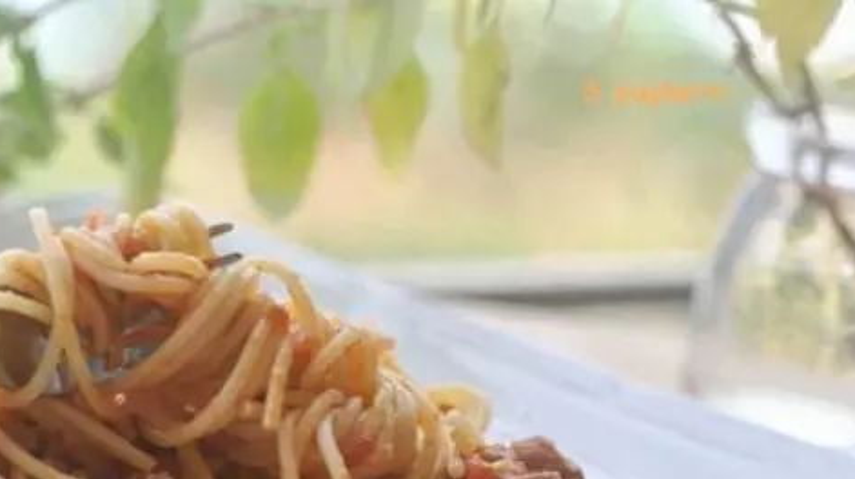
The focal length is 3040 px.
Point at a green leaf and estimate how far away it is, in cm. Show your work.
Position in the image: (146, 113)
Edge pixels: (138, 209), (158, 15)
Span in the image = sqrt((158 - 138)^2 + (209 - 15)^2) = 195 px
Actual span: about 4.9 cm
Depth = focal length * actual span / span in the image = 3040 * 4.9 / 195 = 76.4 cm
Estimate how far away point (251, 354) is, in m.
0.668
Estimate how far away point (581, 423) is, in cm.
76.8
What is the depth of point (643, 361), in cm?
89.7
